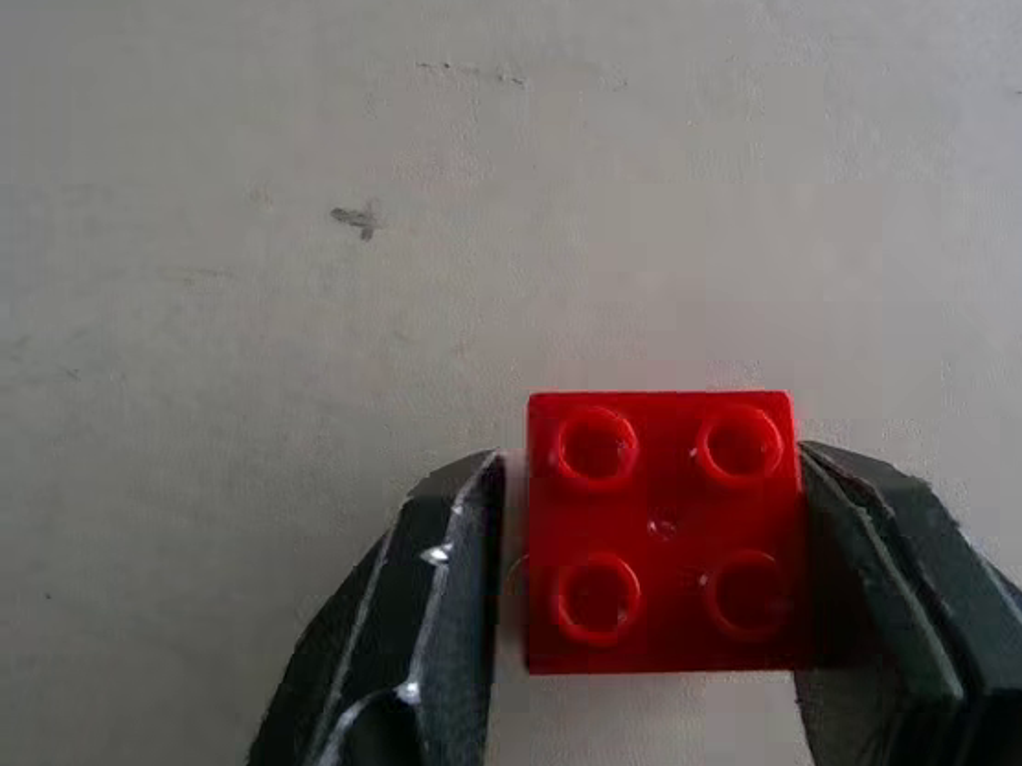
### Find the true width of the small red studded plastic cube. Use cm.
3.2

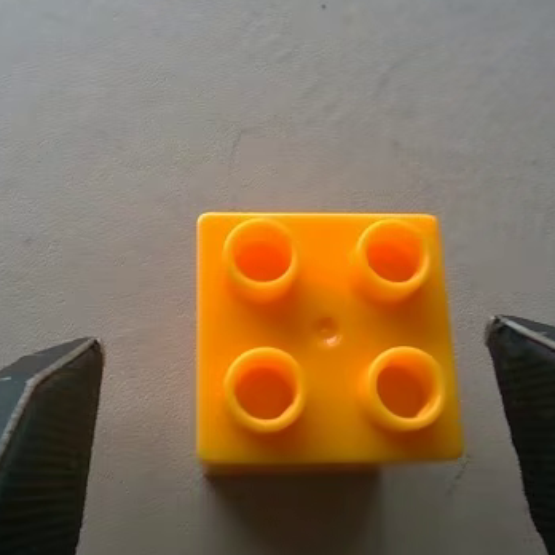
### Find the true width of the yellow-orange cube. Use cm.
3.7

